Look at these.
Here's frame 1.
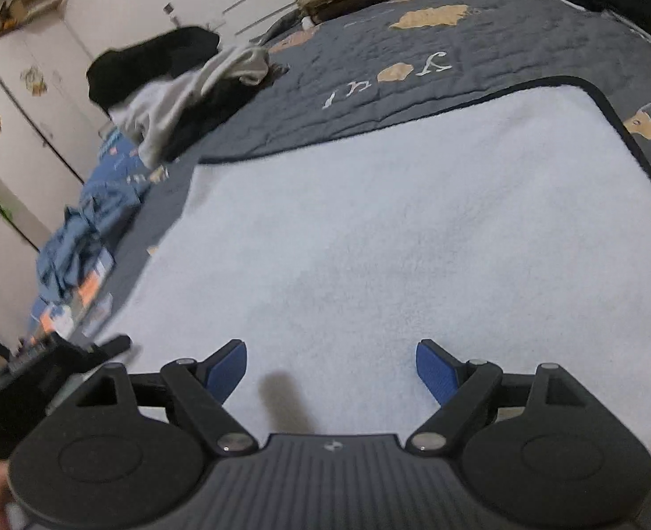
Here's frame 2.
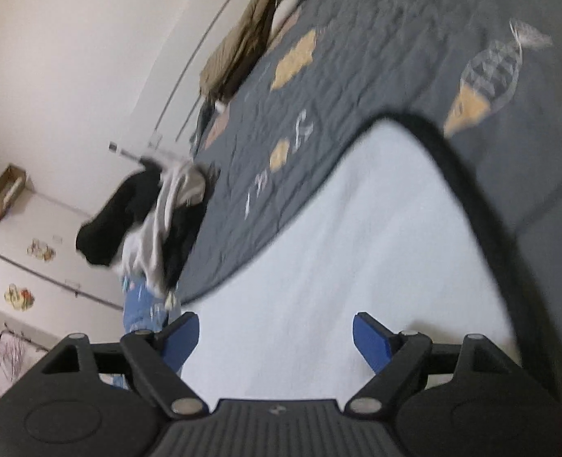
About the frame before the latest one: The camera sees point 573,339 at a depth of 121 millimetres.
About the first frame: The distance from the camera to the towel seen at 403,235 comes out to 211 millimetres.
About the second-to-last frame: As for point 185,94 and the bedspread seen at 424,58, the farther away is point 185,94.
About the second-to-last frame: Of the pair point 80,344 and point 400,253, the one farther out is point 80,344.
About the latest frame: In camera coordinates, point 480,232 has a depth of 151 millimetres.
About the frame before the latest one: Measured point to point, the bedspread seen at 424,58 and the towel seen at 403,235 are 384 millimetres apart.
